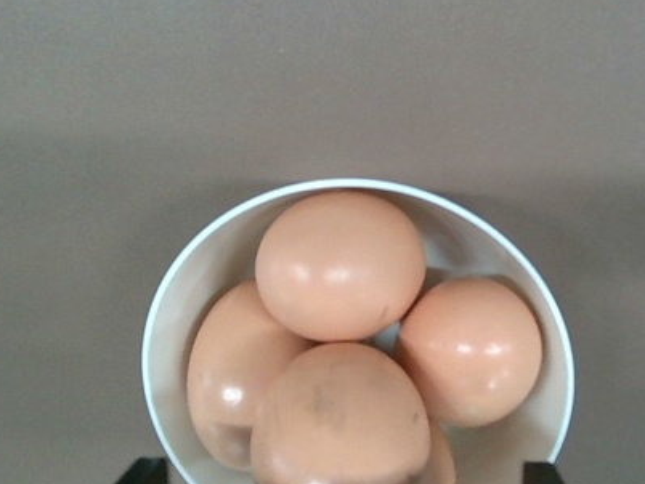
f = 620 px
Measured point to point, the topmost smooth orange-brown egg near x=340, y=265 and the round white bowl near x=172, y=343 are 6 centimetres apart.
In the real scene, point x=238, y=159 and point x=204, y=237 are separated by 4 centimetres, point to point.
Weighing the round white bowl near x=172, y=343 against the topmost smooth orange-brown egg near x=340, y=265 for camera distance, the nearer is the topmost smooth orange-brown egg.
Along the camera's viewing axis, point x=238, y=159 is 20 centimetres out.
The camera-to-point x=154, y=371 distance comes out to 17 centimetres.
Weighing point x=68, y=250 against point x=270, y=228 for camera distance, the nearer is point x=270, y=228.
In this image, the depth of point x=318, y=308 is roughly 15 centimetres.
